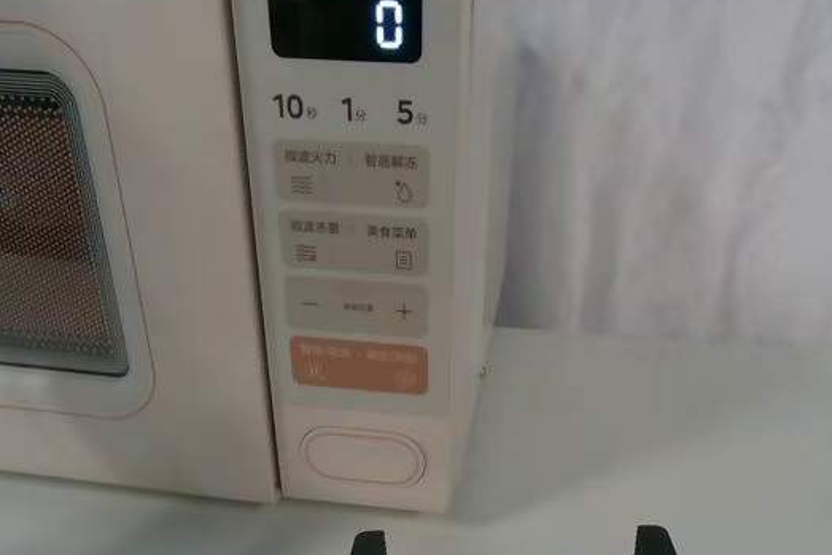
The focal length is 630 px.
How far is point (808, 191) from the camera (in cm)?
53.4
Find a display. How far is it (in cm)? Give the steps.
Position in the image: (320, 21)
Endpoints: (269, 18), (422, 24)
Size in pixels = sqrt((422 - 269)^2 + (24 - 18)^2) = 153 px
Real size ≈ 5.2 cm
Depth = focal length * real size / size in pixels = 630 * 5.2 / 153 = 21.4 cm
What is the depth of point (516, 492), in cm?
33.1
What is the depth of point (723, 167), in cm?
53.5
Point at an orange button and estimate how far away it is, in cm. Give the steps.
Position in the image: (395, 368)
Endpoints: (291, 360), (426, 370)
Size in pixels = sqrt((426 - 291)^2 + (370 - 360)^2) = 135 px
Real size ≈ 5.7 cm
Depth = focal length * real size / size in pixels = 630 * 5.7 / 135 = 26.6 cm
